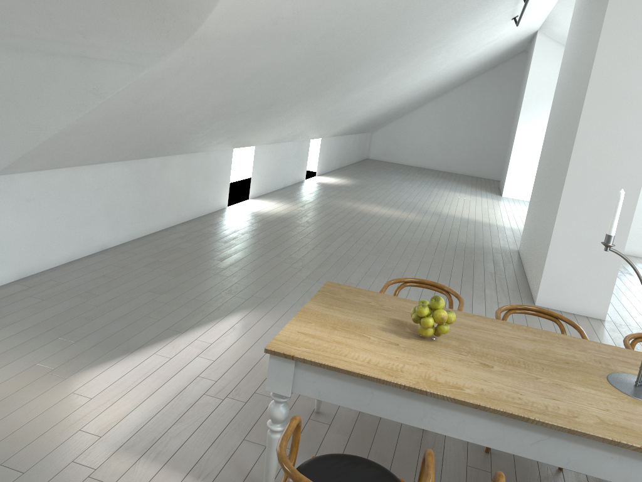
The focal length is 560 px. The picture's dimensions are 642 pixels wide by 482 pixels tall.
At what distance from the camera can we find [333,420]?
10.8 ft

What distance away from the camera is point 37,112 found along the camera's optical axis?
13.1 ft

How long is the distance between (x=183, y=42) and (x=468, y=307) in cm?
370

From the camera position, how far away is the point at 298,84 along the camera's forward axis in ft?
20.7

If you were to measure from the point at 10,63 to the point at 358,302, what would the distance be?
306 cm

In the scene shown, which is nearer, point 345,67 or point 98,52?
point 98,52

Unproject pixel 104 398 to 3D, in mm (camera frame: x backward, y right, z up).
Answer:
(-3184, -1241, -995)

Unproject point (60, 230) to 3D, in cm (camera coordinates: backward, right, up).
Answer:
(-505, -237, -6)

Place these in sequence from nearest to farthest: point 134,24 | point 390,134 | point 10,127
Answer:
1. point 134,24
2. point 10,127
3. point 390,134

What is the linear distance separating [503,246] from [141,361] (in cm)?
637

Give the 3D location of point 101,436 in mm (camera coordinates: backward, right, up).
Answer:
(-2855, -1126, -1089)

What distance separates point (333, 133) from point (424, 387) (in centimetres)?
1154

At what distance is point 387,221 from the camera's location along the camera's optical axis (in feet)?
30.3

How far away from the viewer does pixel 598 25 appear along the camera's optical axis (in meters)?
5.58

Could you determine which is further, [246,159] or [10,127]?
[246,159]

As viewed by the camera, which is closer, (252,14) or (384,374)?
(384,374)

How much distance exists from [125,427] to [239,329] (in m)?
1.46

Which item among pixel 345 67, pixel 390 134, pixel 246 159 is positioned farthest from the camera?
pixel 246 159

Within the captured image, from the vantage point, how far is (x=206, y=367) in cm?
369

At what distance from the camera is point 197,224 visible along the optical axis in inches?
287

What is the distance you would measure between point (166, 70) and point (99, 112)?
1.99 ft

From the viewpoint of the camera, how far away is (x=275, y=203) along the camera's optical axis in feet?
30.8

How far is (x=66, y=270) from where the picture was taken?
5.04 metres
